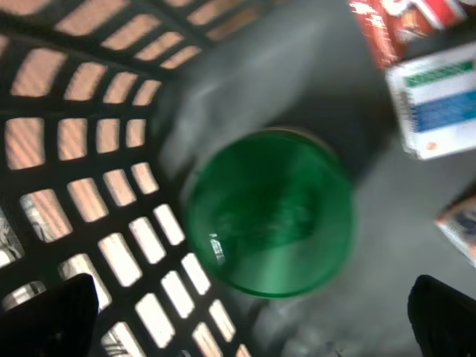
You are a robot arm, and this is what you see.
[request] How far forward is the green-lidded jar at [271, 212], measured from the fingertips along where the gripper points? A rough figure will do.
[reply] Roughly 3 cm.
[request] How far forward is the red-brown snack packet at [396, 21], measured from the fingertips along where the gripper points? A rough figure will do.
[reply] Roughly 11 cm.
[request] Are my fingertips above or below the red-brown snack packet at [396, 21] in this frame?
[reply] Below.
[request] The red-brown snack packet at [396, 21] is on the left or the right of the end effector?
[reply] Right.
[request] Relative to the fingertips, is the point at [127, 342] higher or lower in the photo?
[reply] Lower.
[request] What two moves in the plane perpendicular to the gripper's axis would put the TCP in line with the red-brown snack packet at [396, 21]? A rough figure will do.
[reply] Right by 7 cm, then up by 7 cm.
